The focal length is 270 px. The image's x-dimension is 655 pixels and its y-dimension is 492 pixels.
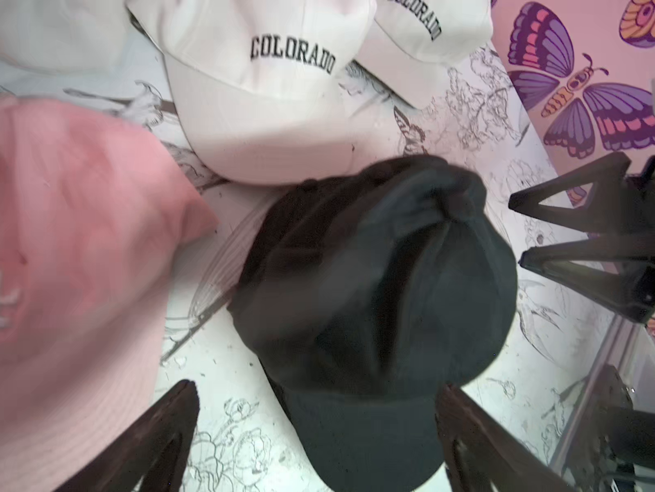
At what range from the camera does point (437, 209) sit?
0.144m

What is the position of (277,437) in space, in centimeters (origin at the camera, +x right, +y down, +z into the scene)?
(-3.9, 13.6, 21.1)

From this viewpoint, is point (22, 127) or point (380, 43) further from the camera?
point (380, 43)

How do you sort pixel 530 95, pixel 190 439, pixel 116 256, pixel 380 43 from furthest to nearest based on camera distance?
pixel 530 95, pixel 380 43, pixel 116 256, pixel 190 439

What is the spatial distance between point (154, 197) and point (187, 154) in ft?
0.218

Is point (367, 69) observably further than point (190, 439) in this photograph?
Yes

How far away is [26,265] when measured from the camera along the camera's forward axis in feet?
0.419

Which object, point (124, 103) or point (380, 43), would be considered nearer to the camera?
point (124, 103)

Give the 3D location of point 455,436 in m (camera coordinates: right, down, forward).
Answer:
(0.040, 0.056, 0.090)

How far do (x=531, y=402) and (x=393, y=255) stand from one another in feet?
1.195

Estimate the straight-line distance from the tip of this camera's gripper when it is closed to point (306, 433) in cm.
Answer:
13.7

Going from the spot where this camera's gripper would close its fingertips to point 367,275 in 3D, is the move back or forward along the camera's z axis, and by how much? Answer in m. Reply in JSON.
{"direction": "forward", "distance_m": 0.037}

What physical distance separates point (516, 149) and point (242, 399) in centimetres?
55.0

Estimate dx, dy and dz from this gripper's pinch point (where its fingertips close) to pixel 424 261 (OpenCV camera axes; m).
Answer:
(0.048, -0.042, 0.035)

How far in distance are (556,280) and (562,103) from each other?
1.653ft

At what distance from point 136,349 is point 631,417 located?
0.593 meters

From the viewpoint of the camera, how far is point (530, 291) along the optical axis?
0.412m

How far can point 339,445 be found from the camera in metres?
0.220

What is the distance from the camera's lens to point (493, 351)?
5.75 inches

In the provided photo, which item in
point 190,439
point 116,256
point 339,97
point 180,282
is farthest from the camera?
point 339,97

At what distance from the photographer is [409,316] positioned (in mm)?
127

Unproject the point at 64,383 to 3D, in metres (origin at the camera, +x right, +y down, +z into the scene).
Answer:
(-0.127, 0.062, 0.129)

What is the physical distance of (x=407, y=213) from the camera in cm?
14.0

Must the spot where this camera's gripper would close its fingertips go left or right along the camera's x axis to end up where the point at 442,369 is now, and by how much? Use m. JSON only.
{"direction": "right", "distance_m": 0.057}

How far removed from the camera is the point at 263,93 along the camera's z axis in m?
0.257

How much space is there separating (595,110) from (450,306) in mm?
617

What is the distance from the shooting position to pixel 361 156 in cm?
31.4
